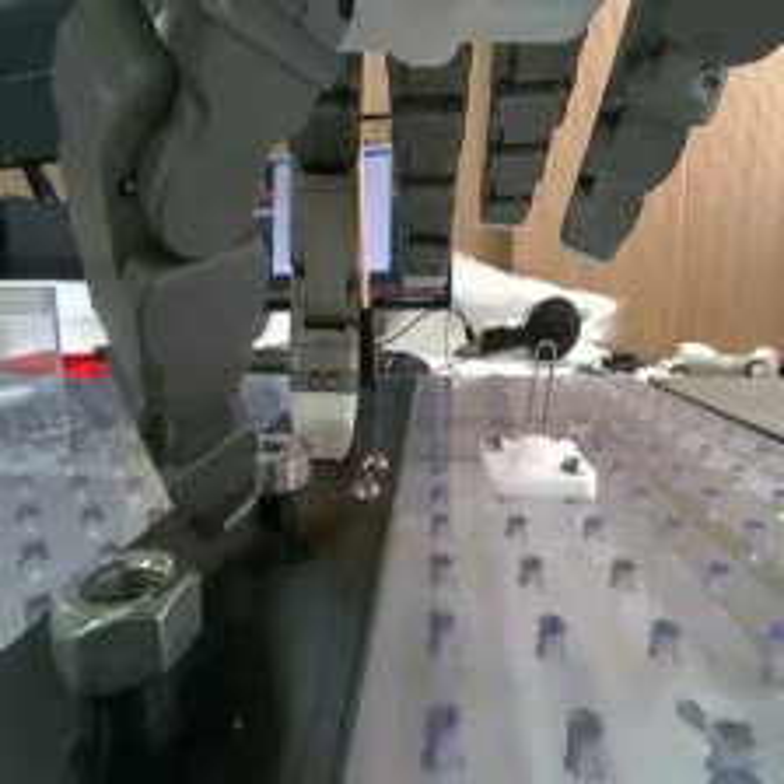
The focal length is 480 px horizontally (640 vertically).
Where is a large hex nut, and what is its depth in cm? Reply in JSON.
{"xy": [120, 624], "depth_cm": 6.5}
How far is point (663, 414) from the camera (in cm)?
27.5
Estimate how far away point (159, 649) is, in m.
0.07
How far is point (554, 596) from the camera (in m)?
0.12
